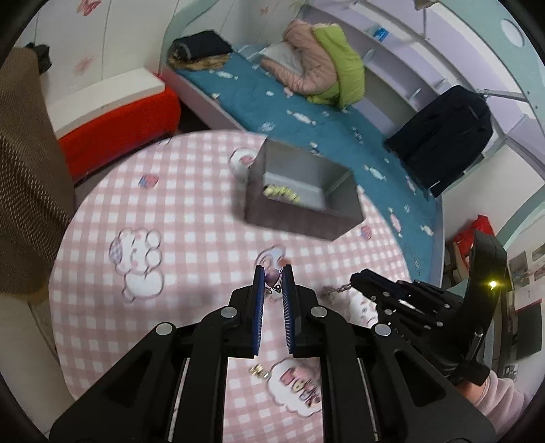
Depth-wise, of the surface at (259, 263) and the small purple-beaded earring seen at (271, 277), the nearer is the small purple-beaded earring seen at (271, 277).
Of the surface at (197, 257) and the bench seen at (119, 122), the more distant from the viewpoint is the bench seen at (119, 122).
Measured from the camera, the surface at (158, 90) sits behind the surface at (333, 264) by 19.1 inches.
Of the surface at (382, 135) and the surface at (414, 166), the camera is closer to the surface at (414, 166).
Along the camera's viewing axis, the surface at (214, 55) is 33.6 inches out.
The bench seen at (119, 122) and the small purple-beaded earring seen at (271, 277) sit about 40.0 inches from each other.
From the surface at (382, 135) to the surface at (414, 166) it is 15.4 inches.
